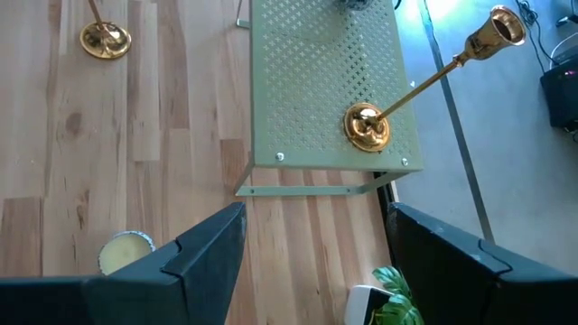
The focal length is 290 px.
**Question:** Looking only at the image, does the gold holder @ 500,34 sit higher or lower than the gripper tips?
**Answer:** higher

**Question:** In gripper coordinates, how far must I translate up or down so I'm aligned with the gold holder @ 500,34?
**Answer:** 69 mm up

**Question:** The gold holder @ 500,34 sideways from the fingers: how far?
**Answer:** 134 mm right

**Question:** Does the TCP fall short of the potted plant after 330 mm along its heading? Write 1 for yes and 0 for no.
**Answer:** 0

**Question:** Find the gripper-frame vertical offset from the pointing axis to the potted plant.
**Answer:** 273 mm down

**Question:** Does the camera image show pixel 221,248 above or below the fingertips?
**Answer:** below

